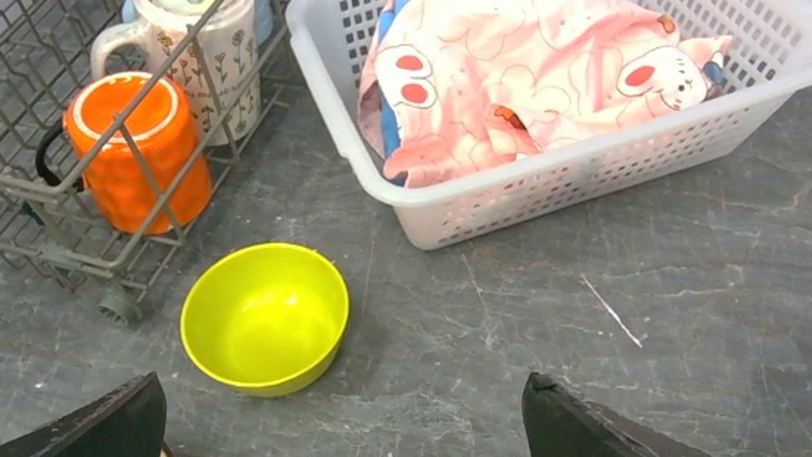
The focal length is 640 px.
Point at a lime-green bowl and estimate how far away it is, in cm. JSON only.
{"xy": [263, 322], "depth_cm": 47.0}
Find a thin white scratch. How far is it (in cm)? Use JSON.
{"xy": [615, 314], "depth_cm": 44.8}
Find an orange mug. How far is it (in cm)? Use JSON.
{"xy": [162, 130], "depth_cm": 42.0}
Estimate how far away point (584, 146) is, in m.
0.395
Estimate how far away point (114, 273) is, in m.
0.427
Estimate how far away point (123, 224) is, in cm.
47.5
